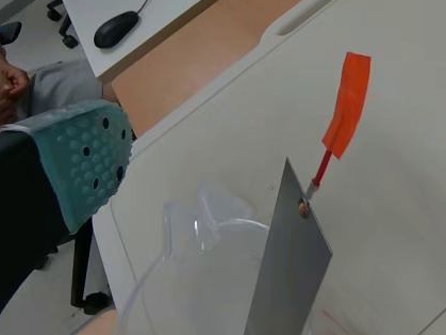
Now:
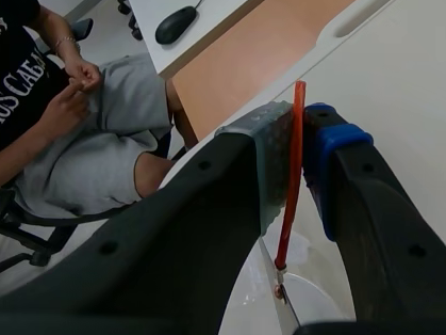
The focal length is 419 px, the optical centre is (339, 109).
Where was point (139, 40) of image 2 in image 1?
[72, 47]
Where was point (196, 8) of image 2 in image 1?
[138, 12]
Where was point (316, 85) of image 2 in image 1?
[260, 78]
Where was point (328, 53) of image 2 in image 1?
[271, 50]
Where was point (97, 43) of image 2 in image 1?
[22, 50]
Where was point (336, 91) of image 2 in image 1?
[278, 83]
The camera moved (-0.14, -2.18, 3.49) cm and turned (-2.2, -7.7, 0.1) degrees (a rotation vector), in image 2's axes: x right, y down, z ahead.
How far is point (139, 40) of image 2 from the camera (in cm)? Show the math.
Match in image 1: (72, 47)
Lens distortion: too large to triangulate
Depth by eye ~ 232.3 cm
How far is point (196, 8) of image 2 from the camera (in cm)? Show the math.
Match in image 1: (138, 12)
Lens distortion: small
Corrected for the turn = (138, 12) rotated by (2.2, 7.7, -0.1) degrees = (202, 1)
Shift in y = 1 - 8 = -7 px, too small to triangulate
Depth by eye ~ 89.1 cm
